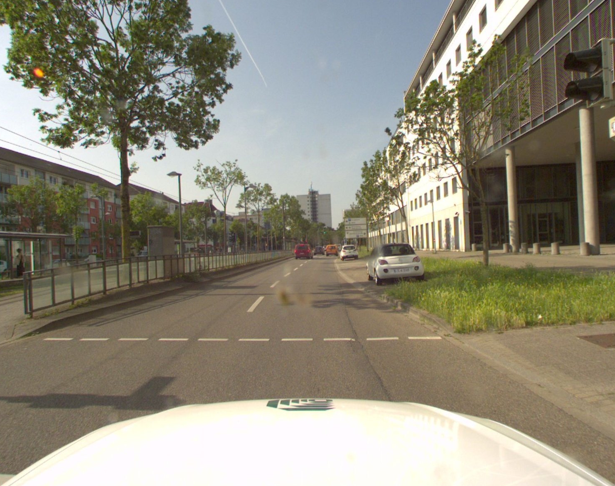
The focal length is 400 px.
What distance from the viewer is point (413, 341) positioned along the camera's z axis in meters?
6.26

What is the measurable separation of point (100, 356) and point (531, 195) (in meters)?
36.9

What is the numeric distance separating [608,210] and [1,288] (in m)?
43.0

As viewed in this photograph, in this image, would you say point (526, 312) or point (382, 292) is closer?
point (526, 312)

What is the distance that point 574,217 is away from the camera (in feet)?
115

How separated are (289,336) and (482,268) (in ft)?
28.0

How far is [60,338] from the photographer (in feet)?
23.2

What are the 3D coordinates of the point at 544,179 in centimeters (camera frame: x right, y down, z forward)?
(2020, -530, 3516)

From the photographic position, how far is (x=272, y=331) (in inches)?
288

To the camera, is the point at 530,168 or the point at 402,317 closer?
the point at 402,317

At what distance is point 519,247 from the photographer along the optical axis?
2743 centimetres

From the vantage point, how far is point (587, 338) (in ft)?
19.0

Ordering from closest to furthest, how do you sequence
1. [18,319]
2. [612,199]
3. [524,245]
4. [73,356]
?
[73,356] → [18,319] → [524,245] → [612,199]

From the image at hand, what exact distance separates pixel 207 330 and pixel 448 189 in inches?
1379

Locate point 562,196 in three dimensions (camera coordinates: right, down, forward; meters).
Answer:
(21.57, -3.86, 34.93)

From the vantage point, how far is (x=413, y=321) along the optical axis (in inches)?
307

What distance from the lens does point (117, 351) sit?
6134 millimetres

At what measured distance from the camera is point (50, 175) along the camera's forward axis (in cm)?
5990

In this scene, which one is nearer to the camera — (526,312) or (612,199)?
(526,312)

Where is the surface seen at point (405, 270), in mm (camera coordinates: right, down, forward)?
(3423, 970, 14262)

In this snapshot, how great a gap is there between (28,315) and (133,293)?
4.08 metres

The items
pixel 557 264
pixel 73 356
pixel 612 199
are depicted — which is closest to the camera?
pixel 73 356

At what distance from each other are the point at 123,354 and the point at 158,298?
22.8ft
